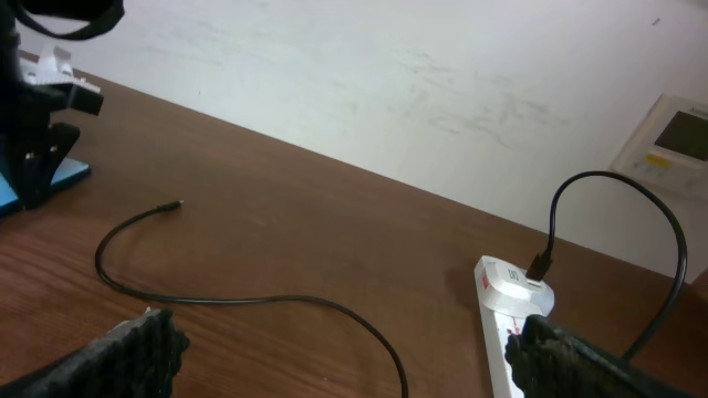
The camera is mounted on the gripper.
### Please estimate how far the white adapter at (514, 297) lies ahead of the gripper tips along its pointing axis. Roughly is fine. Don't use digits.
Twenty centimetres

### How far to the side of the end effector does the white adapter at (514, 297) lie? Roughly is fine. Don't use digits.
Sixteen centimetres right

